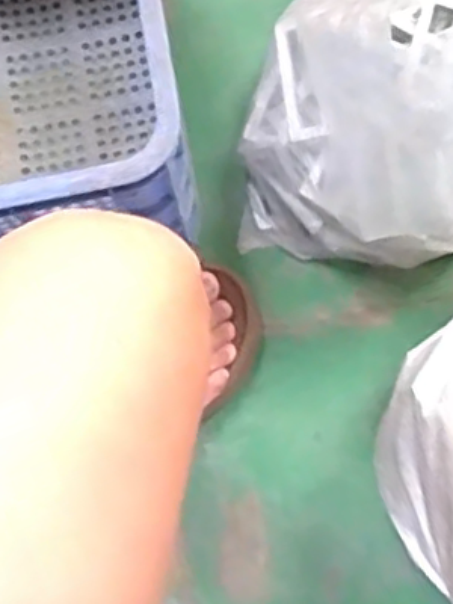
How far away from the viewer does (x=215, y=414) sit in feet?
2.71

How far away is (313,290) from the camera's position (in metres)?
0.86

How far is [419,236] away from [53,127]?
0.38m

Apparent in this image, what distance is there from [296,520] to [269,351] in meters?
0.16

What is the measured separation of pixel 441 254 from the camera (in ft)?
2.72

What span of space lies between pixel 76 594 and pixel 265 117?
1.802 ft

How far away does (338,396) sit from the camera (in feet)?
2.75

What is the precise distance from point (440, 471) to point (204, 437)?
11.73 inches

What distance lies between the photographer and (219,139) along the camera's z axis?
35.77 inches

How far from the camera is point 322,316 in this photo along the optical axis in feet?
2.82

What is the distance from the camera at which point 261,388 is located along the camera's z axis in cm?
84.5

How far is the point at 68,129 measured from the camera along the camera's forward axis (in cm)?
88.9

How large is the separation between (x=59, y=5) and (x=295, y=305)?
393 millimetres

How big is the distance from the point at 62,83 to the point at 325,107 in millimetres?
284

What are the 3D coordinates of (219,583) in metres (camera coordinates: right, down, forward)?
(-0.006, 0.255, 0.822)

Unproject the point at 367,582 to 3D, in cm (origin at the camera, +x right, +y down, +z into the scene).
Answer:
(12.6, 24.8, 80.3)

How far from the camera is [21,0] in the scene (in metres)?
0.90

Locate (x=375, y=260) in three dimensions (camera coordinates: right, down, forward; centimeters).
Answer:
(14.0, -4.0, 83.9)
